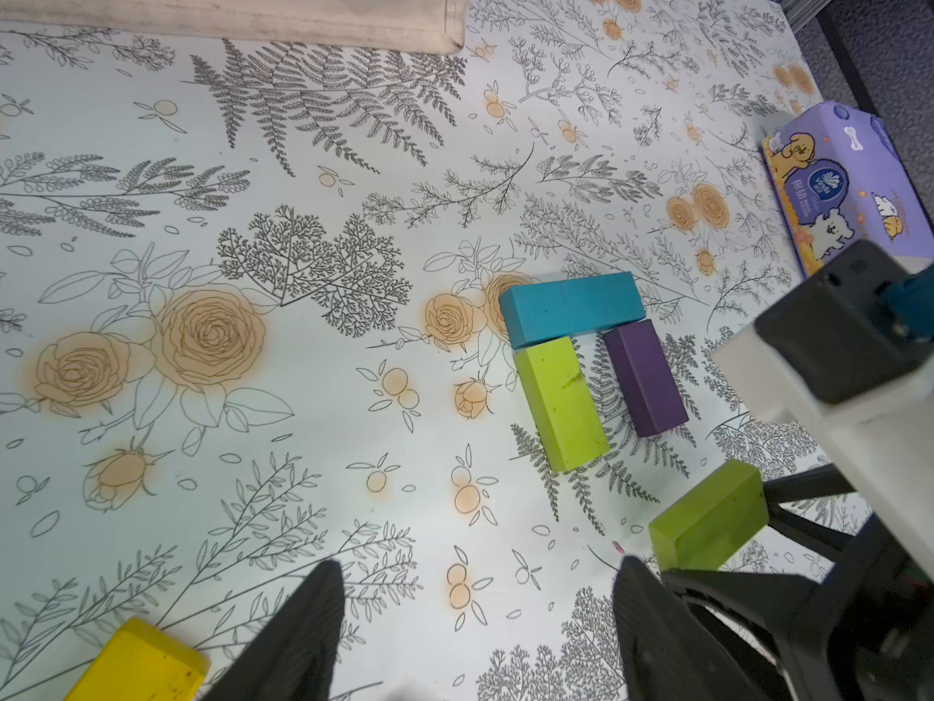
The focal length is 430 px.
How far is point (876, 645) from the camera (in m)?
0.12
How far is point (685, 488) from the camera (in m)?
0.25
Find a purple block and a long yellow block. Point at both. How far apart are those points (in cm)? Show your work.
Purple block: pixel (632, 343), depth ≈ 24.6 cm
Long yellow block: pixel (557, 393), depth ≈ 21.6 cm
Difference in the image plane ≈ 5.5 cm
Depth difference = 24.6 - 21.6 = 3.0 cm
Straight-line distance = sqrt(difference in the image plane^2 + depth difference^2) = sqrt(5.5^2 + 3.0^2) = 6.3 cm
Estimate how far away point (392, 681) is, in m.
0.17
